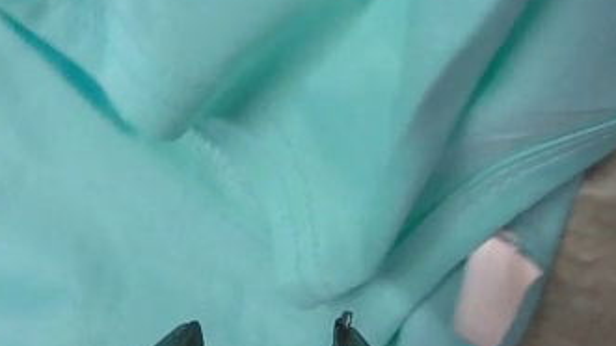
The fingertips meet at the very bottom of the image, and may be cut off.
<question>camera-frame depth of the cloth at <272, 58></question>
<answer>roughly 0.194 metres</answer>
